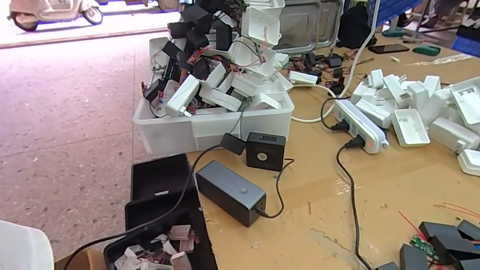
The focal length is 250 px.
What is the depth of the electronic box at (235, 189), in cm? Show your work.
Endpoints: (197, 171), (259, 217)
Physical size ≈ 13.9 cm
Size in pixels = sqrt((259 - 197)^2 + (217 - 171)^2) = 77 px
Depth = focal length * physical size / size in pixels = 250 * 13.9 / 77 = 45.1 cm
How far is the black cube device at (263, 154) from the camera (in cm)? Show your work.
Endpoints: (245, 147), (284, 153)
Physical size ≈ 8.2 cm
Size in pixels = sqrt((284 - 245)^2 + (153 - 147)^2) = 39 px
Depth = focal length * physical size / size in pixels = 250 * 8.2 / 39 = 52.6 cm
